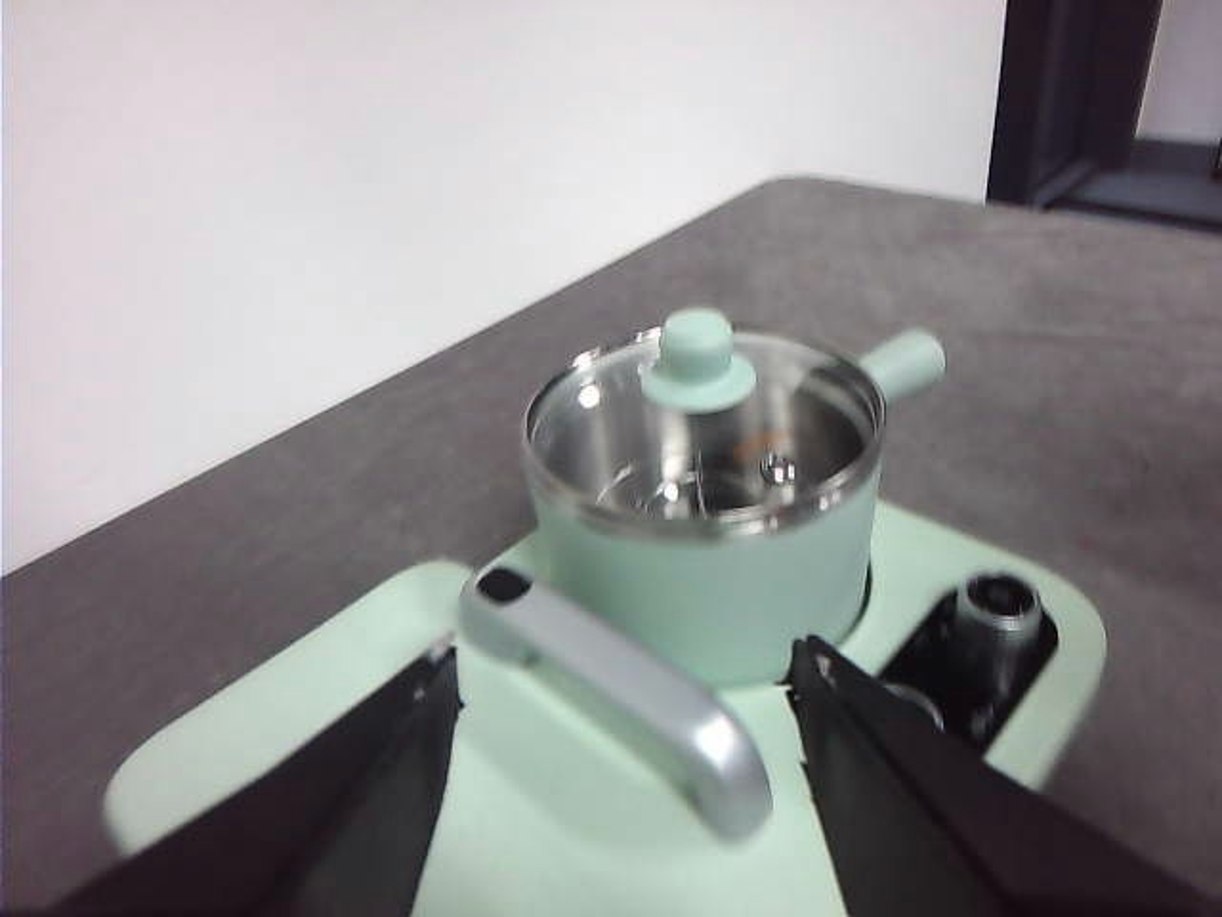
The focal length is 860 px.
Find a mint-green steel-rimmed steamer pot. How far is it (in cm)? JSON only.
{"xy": [757, 539], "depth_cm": 32.4}
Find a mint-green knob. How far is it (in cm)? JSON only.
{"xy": [697, 377], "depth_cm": 36.0}
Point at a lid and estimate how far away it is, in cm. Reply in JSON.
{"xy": [669, 402], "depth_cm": 36.4}
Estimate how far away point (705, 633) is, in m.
0.35
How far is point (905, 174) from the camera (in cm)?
128.9
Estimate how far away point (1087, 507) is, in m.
0.52
